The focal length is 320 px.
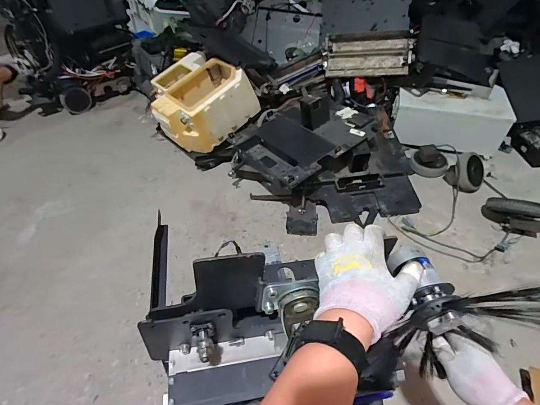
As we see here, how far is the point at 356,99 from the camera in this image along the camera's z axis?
60.13 inches

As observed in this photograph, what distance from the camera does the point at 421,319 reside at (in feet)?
1.27

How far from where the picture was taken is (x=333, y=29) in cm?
157.2

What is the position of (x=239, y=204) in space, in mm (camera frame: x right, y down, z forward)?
(-118, 10, 1256)

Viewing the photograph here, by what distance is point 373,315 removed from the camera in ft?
1.04

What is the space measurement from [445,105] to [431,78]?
14.0 cm

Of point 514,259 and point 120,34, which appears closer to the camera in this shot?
point 514,259

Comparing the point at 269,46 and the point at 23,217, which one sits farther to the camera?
the point at 269,46

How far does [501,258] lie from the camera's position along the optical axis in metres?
1.06

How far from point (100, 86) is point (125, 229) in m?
1.05

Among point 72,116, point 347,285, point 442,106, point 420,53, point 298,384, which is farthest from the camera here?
point 72,116

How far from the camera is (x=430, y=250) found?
105.1cm

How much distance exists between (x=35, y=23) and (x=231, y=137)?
43.60 inches

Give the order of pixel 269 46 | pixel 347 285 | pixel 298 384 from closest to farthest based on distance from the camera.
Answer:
pixel 298 384, pixel 347 285, pixel 269 46

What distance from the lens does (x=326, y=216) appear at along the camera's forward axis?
120.4 centimetres

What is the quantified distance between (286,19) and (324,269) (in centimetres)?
161.7

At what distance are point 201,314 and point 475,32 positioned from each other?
1.70 meters

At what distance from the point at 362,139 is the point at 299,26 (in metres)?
0.84

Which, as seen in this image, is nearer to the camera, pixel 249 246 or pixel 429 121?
pixel 249 246

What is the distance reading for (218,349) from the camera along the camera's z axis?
1.560 feet

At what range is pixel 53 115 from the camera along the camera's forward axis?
6.104 ft

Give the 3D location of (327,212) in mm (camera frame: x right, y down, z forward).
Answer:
(217, 38, 1212)

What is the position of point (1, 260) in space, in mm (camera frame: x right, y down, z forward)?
(-987, 211, 1185)
